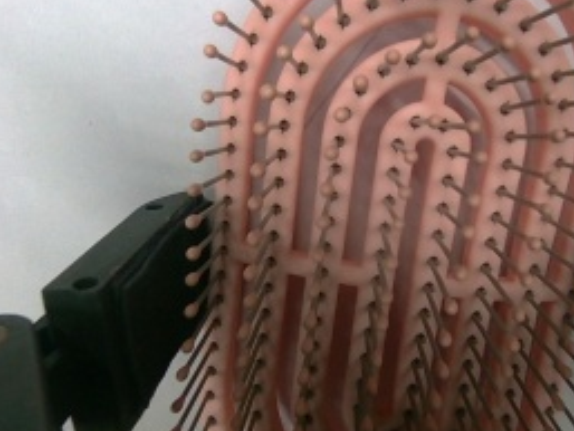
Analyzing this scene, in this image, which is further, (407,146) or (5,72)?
(5,72)

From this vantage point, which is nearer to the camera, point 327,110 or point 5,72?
point 327,110

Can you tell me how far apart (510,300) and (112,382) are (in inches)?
2.38

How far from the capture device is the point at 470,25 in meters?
0.070

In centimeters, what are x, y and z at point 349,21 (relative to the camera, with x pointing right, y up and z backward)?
(0.9, 2.9, -7.1)

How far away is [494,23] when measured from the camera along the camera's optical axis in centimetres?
6.8

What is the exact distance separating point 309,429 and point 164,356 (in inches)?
1.11

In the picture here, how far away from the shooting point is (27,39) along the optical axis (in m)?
0.100

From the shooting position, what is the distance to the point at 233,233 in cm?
8.1

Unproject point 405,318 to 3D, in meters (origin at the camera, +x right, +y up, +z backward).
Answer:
(0.020, -0.017, -0.081)

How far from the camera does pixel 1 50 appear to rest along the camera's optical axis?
101 mm

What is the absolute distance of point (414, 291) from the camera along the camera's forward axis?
0.079 m

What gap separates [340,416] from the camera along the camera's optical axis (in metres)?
0.085

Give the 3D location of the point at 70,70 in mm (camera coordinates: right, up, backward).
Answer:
(-41, 28, -100)

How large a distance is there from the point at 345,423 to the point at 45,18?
9.4 cm

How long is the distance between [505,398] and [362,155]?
4.9cm

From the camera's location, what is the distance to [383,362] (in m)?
0.083

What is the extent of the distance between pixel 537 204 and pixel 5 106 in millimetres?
101

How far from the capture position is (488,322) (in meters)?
0.078

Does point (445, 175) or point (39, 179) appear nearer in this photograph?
point (445, 175)
